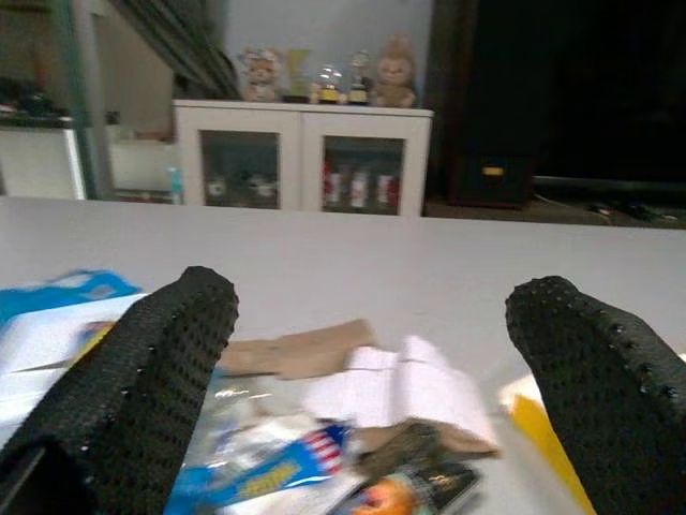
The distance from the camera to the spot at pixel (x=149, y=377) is 66 mm.
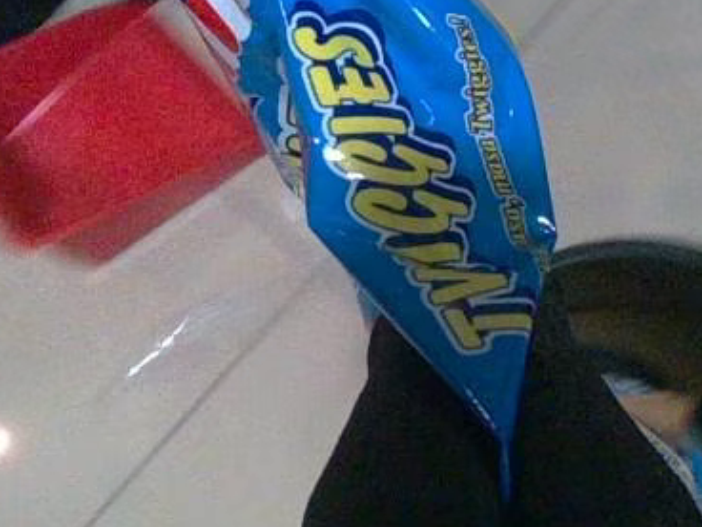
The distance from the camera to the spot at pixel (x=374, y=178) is 76 mm.
